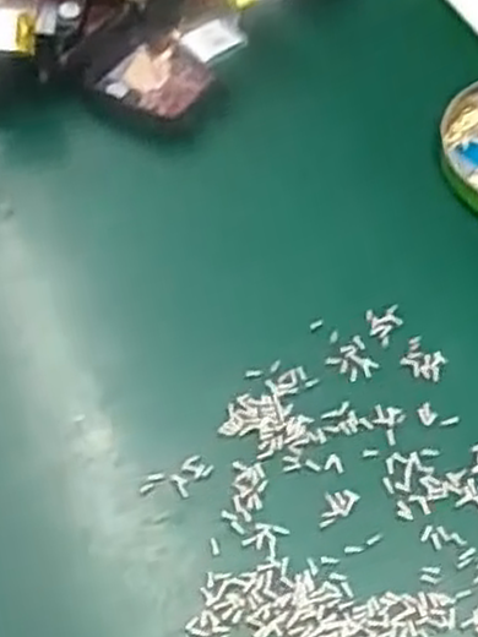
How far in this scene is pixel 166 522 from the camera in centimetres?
25.4

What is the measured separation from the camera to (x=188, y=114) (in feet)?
1.107

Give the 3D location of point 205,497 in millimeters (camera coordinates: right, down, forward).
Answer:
(-9, 49, 257)

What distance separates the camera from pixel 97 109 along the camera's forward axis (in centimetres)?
34.0

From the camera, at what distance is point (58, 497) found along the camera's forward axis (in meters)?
0.259

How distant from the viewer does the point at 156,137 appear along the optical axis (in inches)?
13.21

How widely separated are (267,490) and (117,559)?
0.044 meters

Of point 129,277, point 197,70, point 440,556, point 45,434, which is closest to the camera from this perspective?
point 440,556

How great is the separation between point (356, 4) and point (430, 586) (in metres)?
0.223

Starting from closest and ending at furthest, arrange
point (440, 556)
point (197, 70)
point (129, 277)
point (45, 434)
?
point (440, 556) < point (45, 434) < point (129, 277) < point (197, 70)

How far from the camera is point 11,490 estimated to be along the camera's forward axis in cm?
25.9

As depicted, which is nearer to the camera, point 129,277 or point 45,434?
point 45,434

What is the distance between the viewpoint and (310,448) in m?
0.265

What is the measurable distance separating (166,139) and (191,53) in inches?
1.28

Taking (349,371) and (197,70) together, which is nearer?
(349,371)

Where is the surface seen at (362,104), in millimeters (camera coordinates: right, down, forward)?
(43, -73, 339)

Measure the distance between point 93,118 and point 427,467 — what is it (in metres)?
0.169

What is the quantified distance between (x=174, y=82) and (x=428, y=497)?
0.171m

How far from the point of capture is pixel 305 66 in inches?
13.57

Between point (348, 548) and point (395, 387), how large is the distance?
5.2 cm

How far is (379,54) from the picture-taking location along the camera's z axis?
348mm

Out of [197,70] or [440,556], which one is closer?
[440,556]

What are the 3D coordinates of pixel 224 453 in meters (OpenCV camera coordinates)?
(-0.004, 0.038, 0.265)
